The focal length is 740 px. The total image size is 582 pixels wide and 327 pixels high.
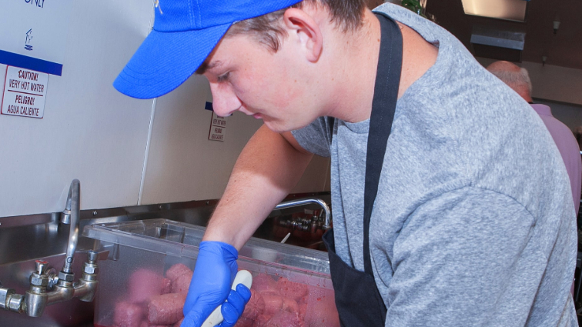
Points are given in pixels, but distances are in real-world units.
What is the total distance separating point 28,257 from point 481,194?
132 centimetres

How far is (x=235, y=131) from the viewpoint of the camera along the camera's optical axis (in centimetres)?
320

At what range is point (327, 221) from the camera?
10.7 feet

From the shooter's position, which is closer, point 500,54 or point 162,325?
point 162,325

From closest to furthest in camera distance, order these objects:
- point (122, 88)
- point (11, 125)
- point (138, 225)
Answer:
1. point (122, 88)
2. point (11, 125)
3. point (138, 225)

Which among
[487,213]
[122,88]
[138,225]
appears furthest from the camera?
[138,225]

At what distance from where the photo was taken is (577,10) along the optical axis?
8.08 m

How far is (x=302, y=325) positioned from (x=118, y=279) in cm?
50

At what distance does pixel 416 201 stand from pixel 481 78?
220mm

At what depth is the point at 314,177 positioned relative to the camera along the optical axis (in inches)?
188

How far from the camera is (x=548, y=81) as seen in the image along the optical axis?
12.1 meters

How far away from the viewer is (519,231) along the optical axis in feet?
2.81

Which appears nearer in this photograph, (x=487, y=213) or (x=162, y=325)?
(x=487, y=213)

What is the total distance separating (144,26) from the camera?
2255mm

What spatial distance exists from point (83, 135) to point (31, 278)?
0.49m

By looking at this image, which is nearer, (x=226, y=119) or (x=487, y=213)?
(x=487, y=213)

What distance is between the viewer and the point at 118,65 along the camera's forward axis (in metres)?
2.12

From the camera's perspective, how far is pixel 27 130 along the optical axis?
5.83 feet

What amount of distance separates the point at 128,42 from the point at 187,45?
1272 millimetres

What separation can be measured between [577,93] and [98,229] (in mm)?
11406

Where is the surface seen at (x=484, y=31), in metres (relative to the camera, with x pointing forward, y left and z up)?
(9.60, -2.48, 1.68)

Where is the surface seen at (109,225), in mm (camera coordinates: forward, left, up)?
(2069, 513, -175)

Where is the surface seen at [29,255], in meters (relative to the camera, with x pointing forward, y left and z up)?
(1.82, 0.65, -0.23)
